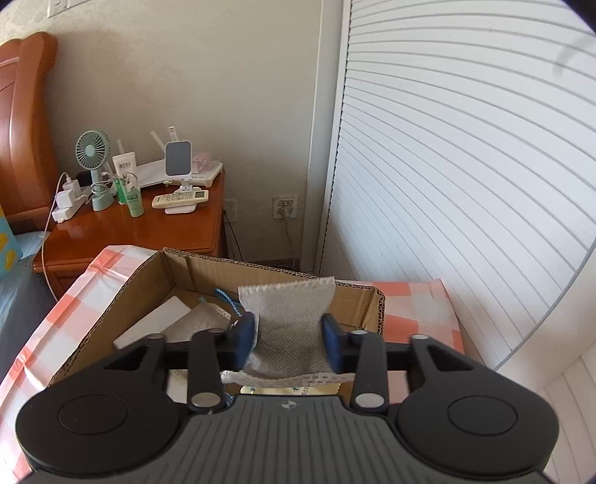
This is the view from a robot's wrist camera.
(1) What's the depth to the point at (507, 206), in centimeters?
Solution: 23.4 centimeters.
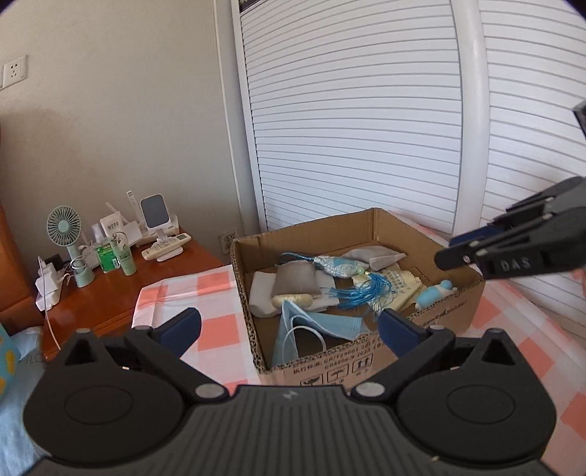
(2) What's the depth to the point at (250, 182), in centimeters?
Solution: 102.9 centimeters.
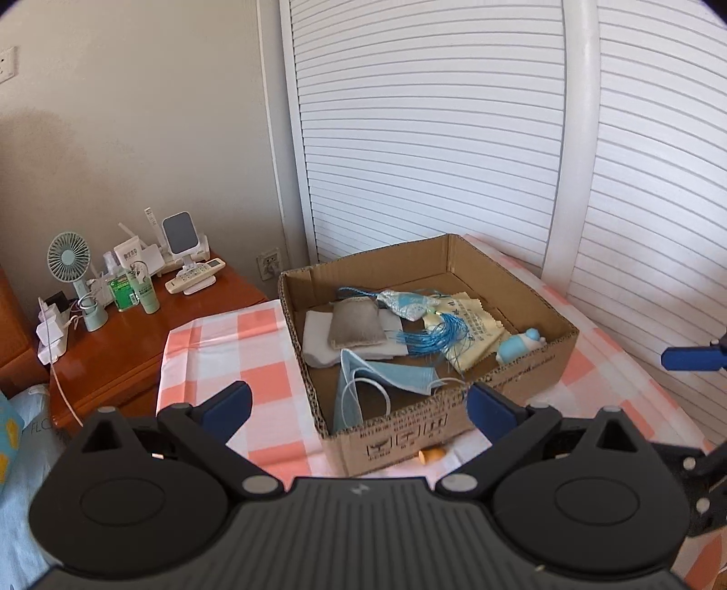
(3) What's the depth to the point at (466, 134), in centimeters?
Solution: 52.2 centimeters.
